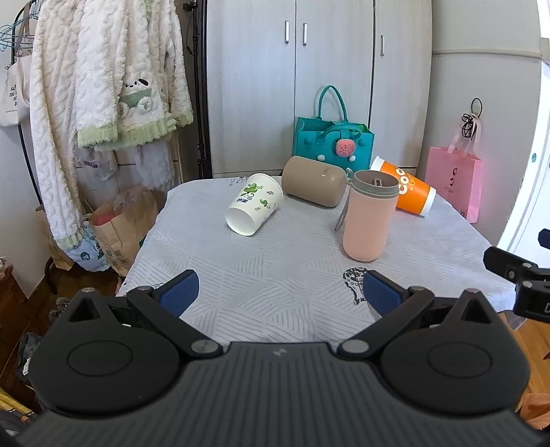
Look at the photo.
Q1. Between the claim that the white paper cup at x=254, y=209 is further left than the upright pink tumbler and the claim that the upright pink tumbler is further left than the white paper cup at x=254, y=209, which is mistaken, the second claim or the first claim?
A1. the second claim

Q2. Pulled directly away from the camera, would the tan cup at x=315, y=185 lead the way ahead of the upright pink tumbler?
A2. yes

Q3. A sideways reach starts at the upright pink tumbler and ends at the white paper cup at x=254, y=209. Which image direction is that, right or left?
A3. left

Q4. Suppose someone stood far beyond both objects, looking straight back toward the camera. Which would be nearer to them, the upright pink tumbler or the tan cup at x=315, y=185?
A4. the tan cup

